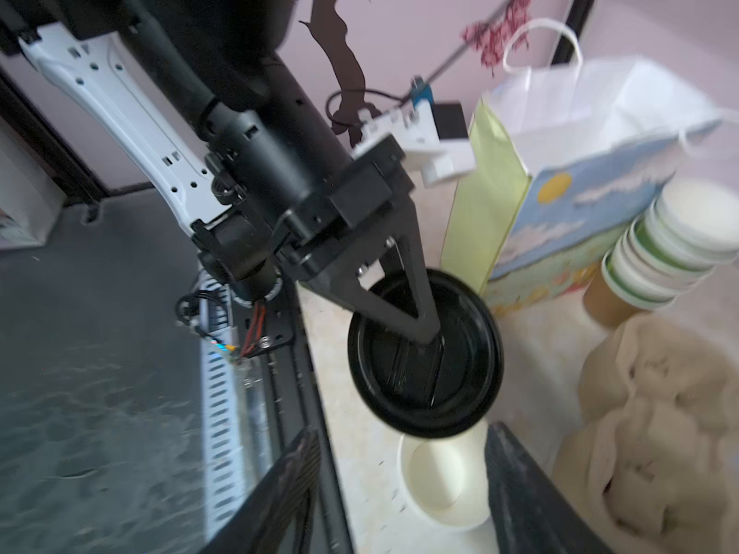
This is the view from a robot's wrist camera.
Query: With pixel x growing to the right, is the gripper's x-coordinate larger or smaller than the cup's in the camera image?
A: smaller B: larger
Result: A: smaller
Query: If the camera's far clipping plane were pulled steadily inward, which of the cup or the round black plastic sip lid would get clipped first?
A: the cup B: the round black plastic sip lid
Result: A: the cup
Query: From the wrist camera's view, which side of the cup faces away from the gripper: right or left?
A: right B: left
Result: A: right
